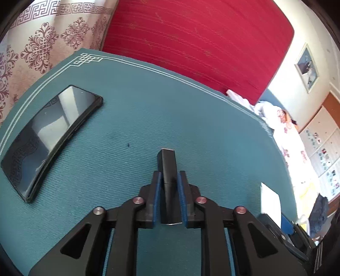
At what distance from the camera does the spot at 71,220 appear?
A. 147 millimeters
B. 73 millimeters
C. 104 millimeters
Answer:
B.
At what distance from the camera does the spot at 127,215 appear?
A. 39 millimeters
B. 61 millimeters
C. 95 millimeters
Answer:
B.
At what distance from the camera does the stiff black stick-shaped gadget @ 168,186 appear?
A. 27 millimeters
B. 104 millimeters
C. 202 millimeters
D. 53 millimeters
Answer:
B.
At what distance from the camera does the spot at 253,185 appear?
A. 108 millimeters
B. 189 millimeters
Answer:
B.
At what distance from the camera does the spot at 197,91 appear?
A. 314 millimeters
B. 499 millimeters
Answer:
A.
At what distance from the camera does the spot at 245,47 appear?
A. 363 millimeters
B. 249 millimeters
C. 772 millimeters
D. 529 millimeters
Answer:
C.
